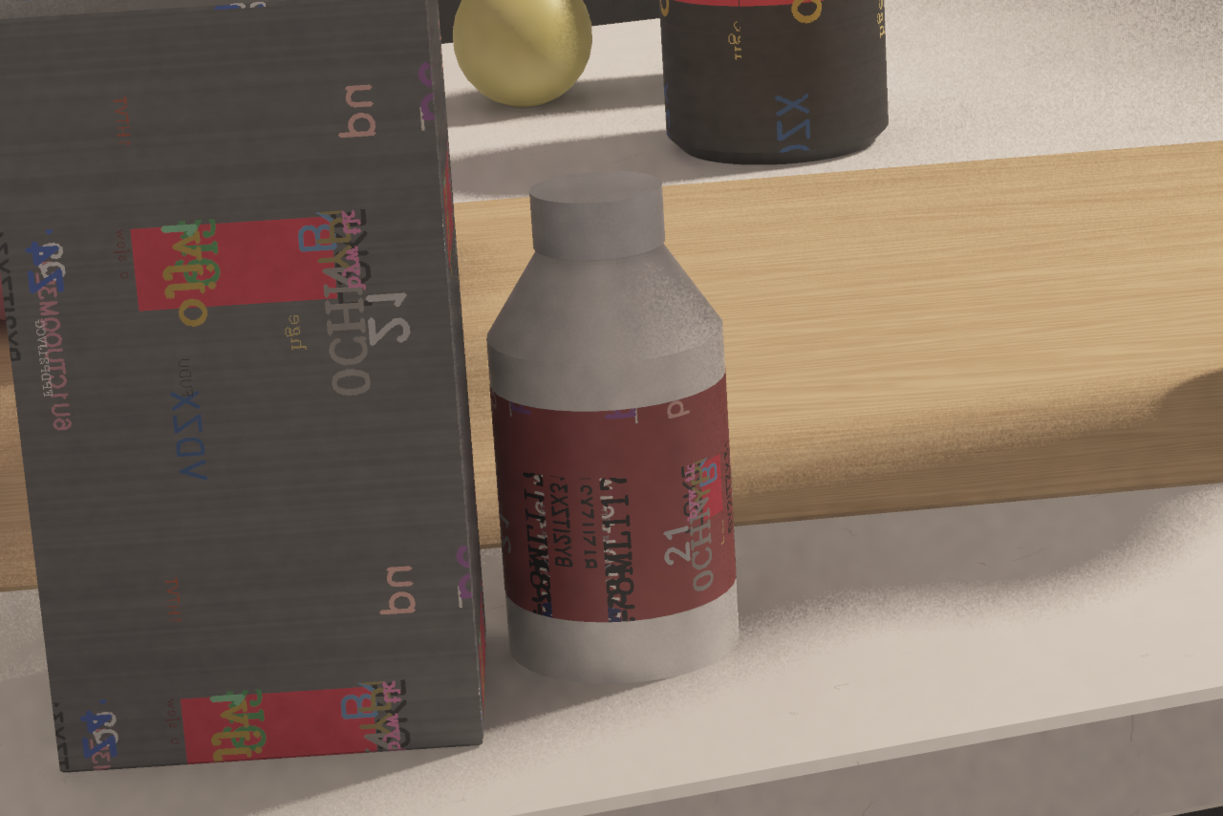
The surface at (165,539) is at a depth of 28 inches.
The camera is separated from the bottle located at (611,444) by 29 inches.
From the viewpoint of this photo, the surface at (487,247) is 44 inches away.
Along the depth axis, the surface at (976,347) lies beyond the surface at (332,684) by 10 inches.
